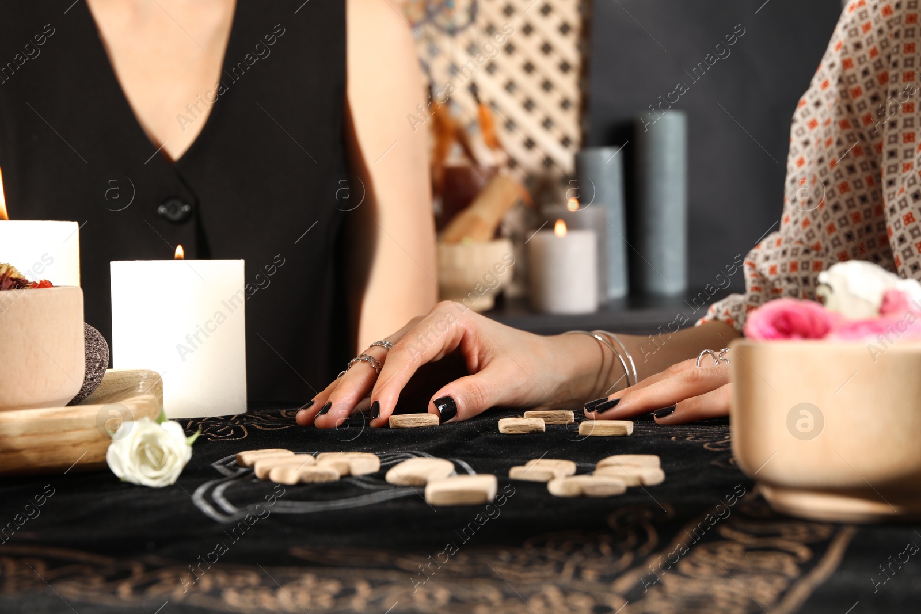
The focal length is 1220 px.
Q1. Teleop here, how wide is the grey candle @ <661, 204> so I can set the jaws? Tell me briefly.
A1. roughly 0.2 ft

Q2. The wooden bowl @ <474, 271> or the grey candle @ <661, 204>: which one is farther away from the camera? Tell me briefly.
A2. The grey candle is further.

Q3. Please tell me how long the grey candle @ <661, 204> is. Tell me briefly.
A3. Somewhere around 0.7 ft.

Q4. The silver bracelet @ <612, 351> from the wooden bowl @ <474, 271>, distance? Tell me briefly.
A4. 1.6 ft

